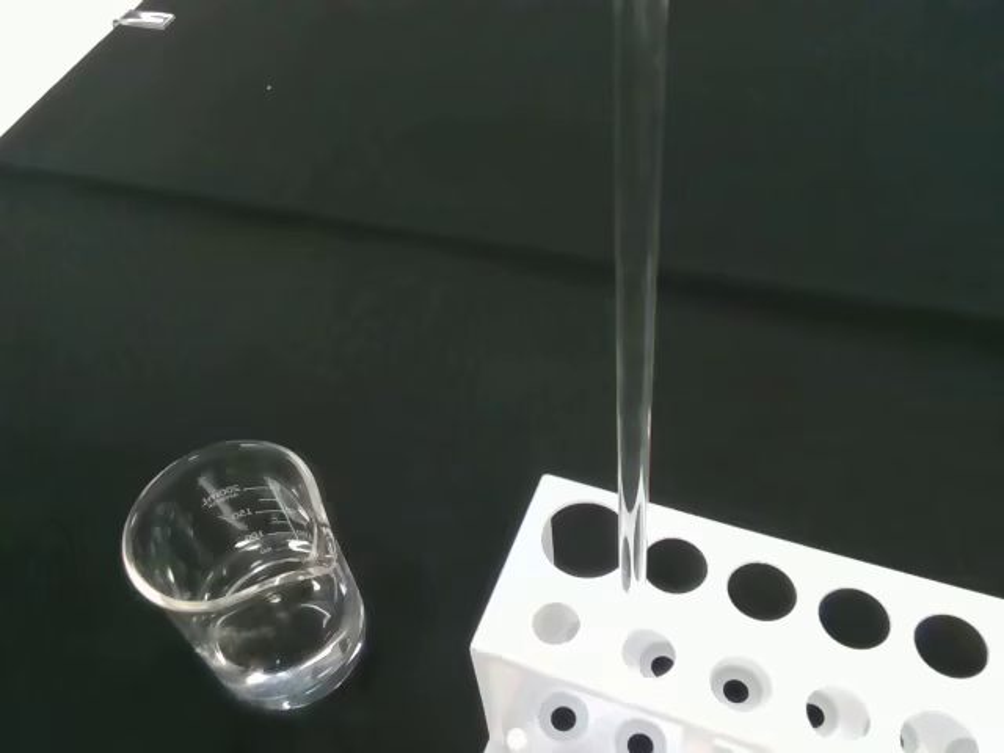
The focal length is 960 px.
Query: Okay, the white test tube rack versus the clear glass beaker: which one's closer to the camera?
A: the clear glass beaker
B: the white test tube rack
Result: B
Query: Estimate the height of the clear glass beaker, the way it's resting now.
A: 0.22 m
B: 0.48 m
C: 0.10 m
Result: C
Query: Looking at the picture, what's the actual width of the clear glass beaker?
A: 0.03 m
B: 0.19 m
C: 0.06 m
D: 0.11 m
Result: C
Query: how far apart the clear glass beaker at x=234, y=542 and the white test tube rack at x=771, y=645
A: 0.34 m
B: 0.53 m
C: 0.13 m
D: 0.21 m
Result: D
